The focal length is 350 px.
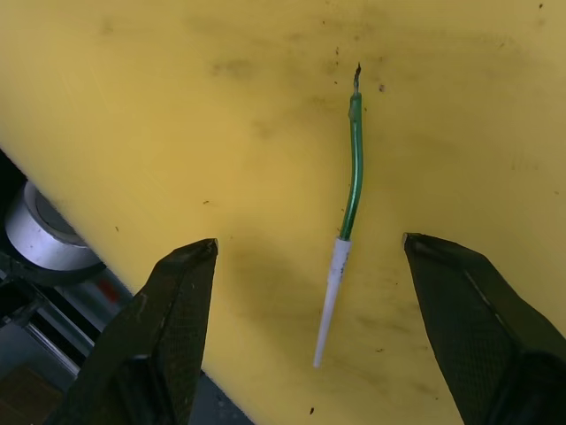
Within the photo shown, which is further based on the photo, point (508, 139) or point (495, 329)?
point (508, 139)

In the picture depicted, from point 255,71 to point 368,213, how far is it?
5.4cm

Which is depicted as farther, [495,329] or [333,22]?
[333,22]

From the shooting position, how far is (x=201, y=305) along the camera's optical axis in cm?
8.9

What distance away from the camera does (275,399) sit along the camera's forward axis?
0.391ft

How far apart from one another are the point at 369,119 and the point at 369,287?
0.050 metres

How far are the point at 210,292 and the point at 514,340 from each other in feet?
0.243

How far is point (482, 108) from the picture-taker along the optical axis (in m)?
0.094

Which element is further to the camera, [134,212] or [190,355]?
[134,212]

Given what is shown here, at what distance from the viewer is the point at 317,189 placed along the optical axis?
0.339 feet

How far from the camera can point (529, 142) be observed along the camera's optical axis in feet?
0.308

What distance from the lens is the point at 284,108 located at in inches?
3.99

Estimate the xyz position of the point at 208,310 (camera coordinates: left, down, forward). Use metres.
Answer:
(0.021, 0.028, 0.098)

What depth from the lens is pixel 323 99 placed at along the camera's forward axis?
0.099 m

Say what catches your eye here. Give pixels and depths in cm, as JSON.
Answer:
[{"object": "thin green candle", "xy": [356, 159], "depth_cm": 9.8}]

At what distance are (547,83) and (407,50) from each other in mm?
38

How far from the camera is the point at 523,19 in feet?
0.291

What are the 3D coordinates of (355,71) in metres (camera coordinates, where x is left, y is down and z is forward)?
(-0.020, -0.039, 0.097)
